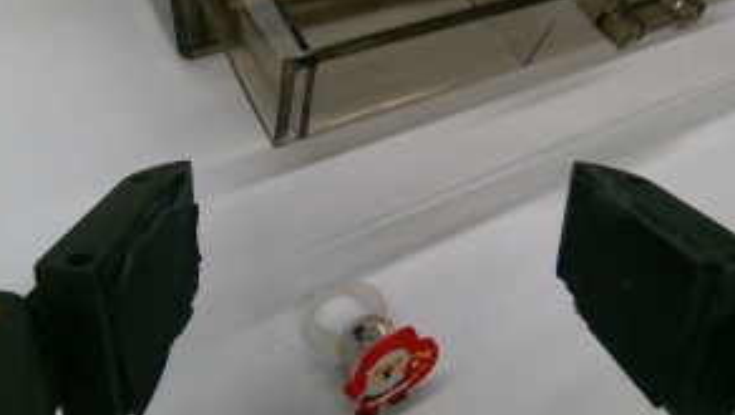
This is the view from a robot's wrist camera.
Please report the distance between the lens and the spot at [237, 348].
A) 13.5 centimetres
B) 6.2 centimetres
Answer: A) 13.5 centimetres
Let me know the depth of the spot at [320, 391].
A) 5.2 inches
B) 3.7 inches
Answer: A) 5.2 inches
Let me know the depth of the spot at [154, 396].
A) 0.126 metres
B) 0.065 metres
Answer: A) 0.126 metres
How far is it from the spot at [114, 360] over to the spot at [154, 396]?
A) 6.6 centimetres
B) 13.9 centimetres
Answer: A) 6.6 centimetres
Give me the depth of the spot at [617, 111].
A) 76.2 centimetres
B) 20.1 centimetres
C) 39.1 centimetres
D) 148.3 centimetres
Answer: B) 20.1 centimetres
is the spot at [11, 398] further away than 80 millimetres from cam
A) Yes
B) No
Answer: B) No
